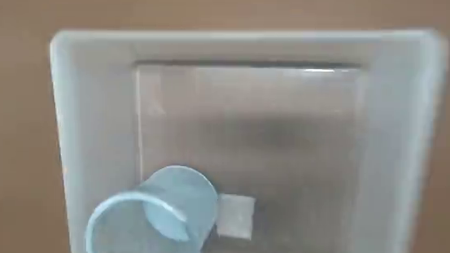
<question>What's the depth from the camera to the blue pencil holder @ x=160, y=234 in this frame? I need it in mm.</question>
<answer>338 mm</answer>
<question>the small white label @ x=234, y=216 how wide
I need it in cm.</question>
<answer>3.5 cm</answer>
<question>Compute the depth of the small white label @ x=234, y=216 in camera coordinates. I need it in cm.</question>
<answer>32.1 cm</answer>
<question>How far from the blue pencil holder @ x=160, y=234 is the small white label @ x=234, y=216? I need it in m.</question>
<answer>0.084 m</answer>
